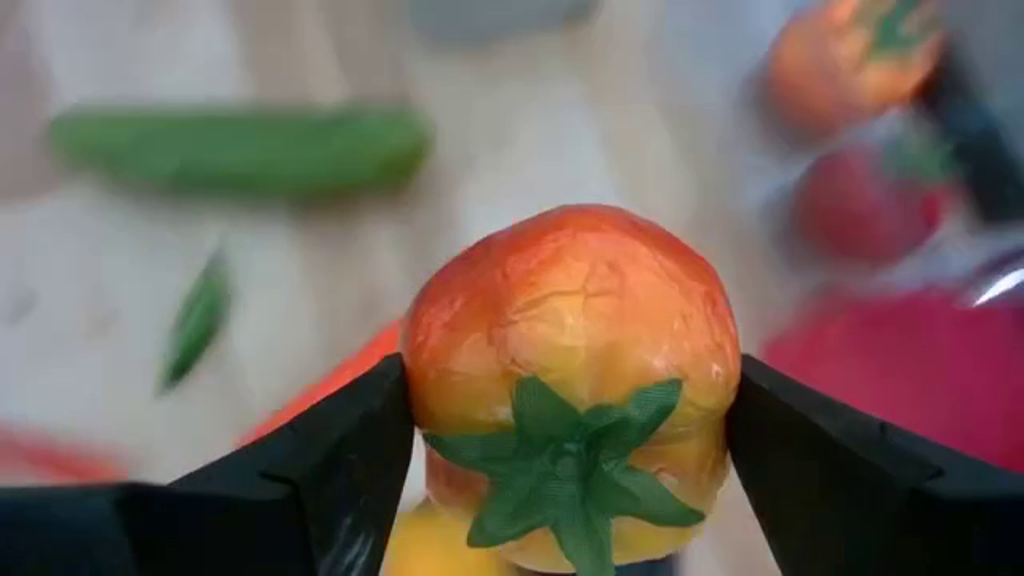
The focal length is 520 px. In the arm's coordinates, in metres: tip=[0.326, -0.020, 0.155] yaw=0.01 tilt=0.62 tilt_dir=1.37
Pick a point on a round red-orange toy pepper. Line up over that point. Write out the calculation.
Round red-orange toy pepper: at (570, 376)
Going straight down, the gripper lands at: (567, 378)
Gap right in the picture ≈ -0.005 m
Gap up in the picture ≈ -0.002 m
Picture right, in the arm's axes = (cos(yaw), sin(yaw)) = (cos(0.01), sin(0.01)) = (1.000, 0.010)
Picture up, in the arm's axes = (-sin(yaw), cos(yaw)) = (-0.010, 1.000)
Move = gap right · picture right + gap up · picture up = -0.005 · (1.000, 0.010) + (-0.002) · (-0.010, 1.000) = (-0.005, -0.002) m
Target = tip + move = (0.326, -0.020) + (-0.005, -0.002) = (0.321, -0.022) m
Distance to move = √((-0.005)² + (-0.002)²) = 0.005 m
Lined up before the move (within 0.02 m)? 0.005 < 0.02, so yes
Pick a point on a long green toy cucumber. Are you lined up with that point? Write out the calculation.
Long green toy cucumber: at (240, 151)
Going straight down, the gripper lands at: (567, 378)
Gap right in the picture ≈ -0.118 m
Gap up in the picture ≈ 0.105 m
Picture right, in the arm's axes = (cos(yaw), sin(yaw)) = (cos(0.01), sin(0.01)) = (1.000, 0.010)
Picture up, in the arm's axes = (-sin(yaw), cos(yaw)) = (-0.010, 1.000)
Move = gap right · picture right + gap up · picture up = -0.118 · (1.000, 0.010) + 0.105 · (-0.010, 1.000) = (-0.119, 0.104) m
Target = tip + move = (0.326, -0.020) + (-0.119, 0.104) = (0.207, 0.084) m
Distance to move = √((-0.119)² + 0.104²) = 0.158 m
Lined up (within 0.02 m)? 0.158 ≥ 0.02, so no
